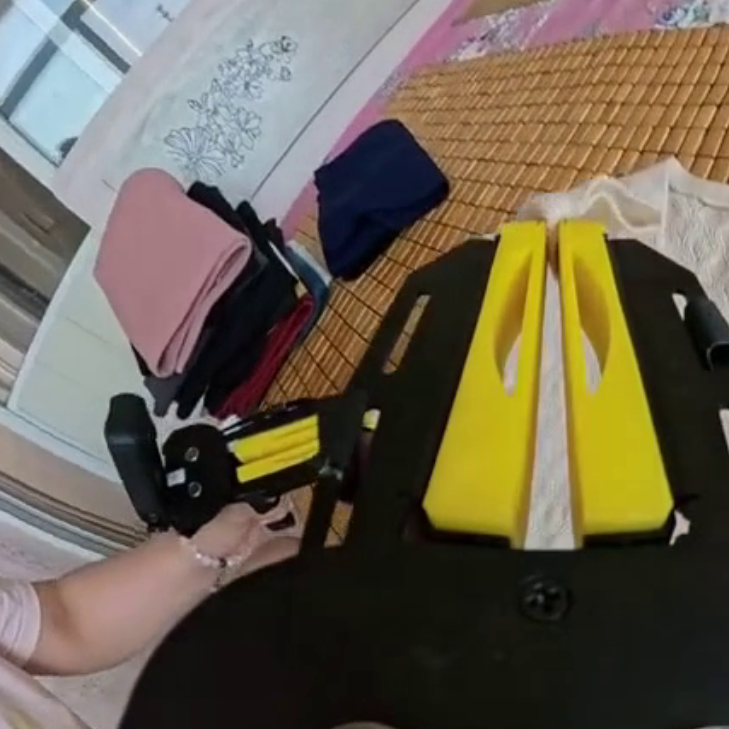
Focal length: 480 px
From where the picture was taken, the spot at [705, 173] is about 387 mm away.
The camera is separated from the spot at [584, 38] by 650 mm.
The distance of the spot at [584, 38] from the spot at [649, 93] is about 272 mm.
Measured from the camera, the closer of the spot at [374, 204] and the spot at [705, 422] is the spot at [705, 422].
